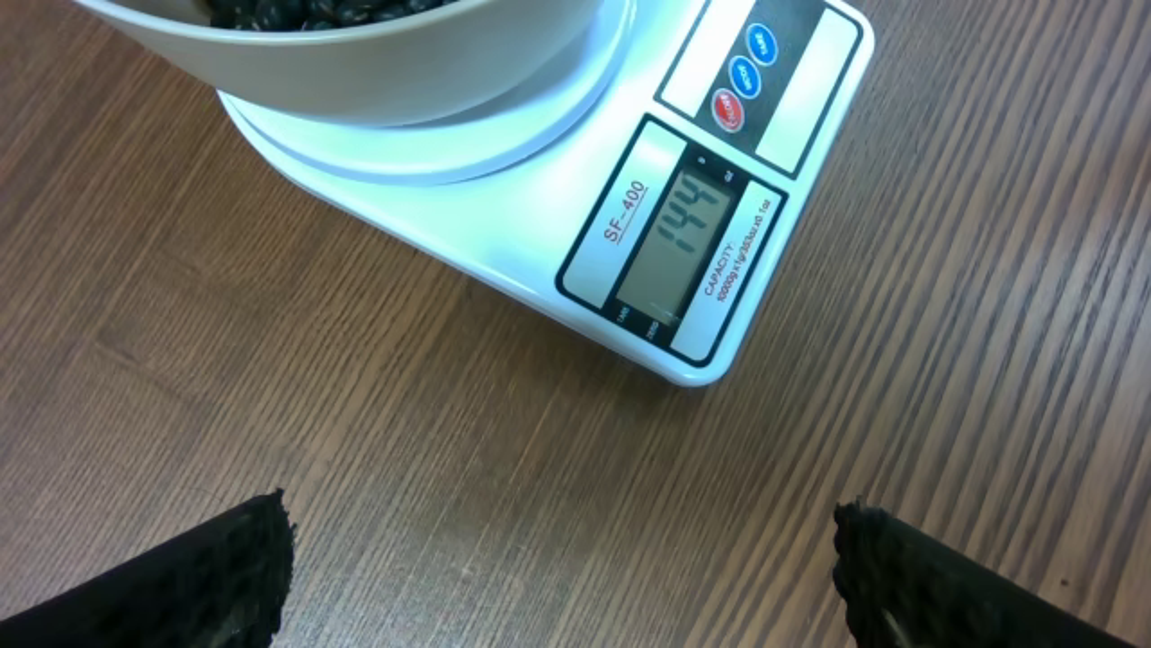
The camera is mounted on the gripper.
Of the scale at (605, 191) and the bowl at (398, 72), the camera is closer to the bowl.
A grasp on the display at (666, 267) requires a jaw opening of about 0.020 metres.
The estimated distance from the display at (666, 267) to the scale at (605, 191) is 0.031 metres.
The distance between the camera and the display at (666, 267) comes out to 0.186 metres.
